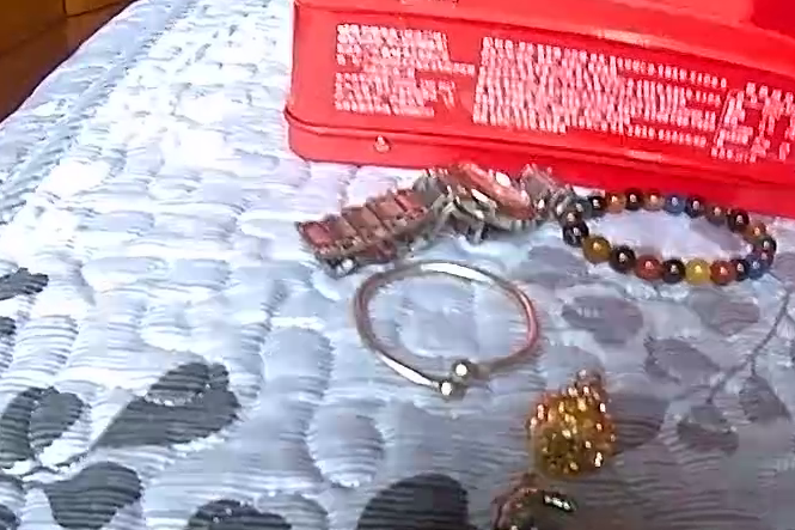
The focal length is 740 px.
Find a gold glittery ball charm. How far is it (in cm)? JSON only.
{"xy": [574, 434], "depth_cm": 15.5}
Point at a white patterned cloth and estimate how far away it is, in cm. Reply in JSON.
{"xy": [96, 434], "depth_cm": 14.1}
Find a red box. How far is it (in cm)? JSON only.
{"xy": [494, 29], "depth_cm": 20.2}
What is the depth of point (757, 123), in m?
0.23
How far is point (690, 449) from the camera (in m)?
0.16
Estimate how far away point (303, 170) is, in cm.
23.0
